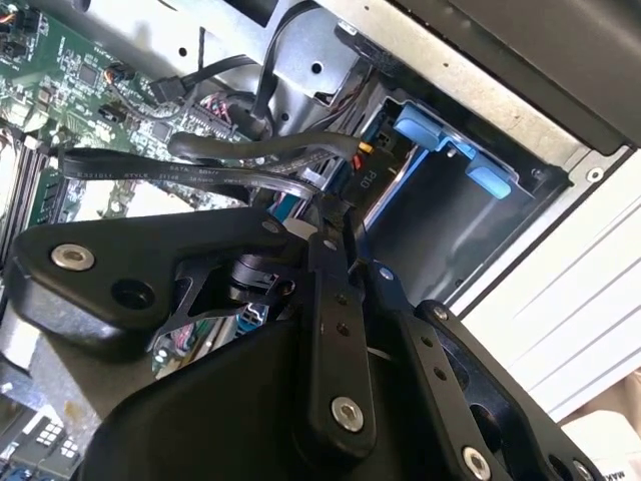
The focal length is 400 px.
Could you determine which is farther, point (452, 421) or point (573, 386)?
point (573, 386)

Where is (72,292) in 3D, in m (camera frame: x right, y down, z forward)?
(-0.040, 0.008, 0.063)

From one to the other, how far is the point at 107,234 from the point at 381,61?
11.2 centimetres

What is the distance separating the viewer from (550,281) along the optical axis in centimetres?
33.4

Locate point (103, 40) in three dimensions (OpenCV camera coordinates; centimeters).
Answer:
(-14.9, -13.8, 27.2)

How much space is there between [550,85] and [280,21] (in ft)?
0.361

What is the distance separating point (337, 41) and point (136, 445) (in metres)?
0.175

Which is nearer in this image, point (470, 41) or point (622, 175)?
point (470, 41)

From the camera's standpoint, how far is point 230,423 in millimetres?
61

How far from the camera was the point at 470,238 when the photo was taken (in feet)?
0.599

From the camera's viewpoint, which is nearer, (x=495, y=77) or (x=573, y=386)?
(x=495, y=77)

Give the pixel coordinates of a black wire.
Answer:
(200, 175)

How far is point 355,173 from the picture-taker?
14.5cm

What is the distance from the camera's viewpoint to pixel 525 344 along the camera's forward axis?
1.208 ft

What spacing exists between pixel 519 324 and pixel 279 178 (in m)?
0.303

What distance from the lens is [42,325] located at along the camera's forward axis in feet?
0.212

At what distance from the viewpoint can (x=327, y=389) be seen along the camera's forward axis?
0.220 ft

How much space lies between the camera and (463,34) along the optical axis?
112mm
